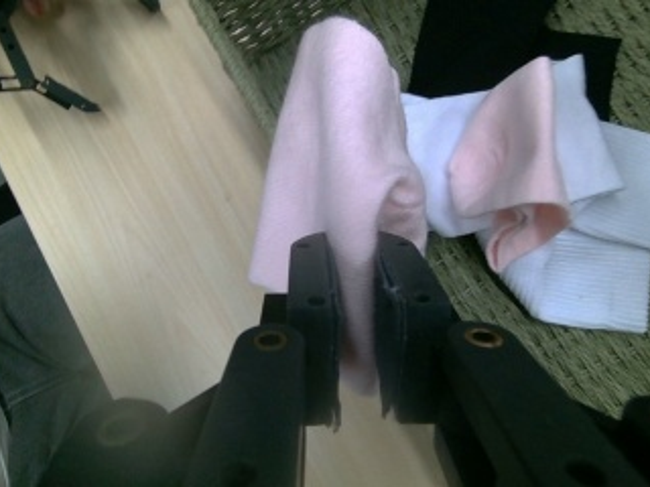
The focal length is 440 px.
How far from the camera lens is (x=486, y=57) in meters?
0.281

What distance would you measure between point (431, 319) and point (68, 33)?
387 millimetres

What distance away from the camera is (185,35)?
12.77 inches

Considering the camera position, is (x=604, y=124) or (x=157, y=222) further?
(x=157, y=222)

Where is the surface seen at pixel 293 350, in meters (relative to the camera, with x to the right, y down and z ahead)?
(-0.005, 0.017, 0.070)

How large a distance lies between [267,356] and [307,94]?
9.0cm

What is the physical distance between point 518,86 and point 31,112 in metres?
0.351

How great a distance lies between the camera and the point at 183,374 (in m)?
0.312

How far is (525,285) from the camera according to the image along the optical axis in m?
0.264

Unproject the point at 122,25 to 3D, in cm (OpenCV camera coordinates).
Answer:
(-15.6, -16.8, 33.3)

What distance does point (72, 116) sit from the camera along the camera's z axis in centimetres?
33.5

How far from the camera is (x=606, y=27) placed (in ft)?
0.937

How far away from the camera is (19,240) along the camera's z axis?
424mm

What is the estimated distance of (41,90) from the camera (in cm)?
30.1

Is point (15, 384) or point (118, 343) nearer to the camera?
point (118, 343)

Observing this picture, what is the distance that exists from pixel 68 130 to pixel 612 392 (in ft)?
1.377

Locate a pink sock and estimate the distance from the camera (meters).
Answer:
(338, 173), 0.113 meters

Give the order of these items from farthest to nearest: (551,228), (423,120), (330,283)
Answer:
(423,120)
(551,228)
(330,283)
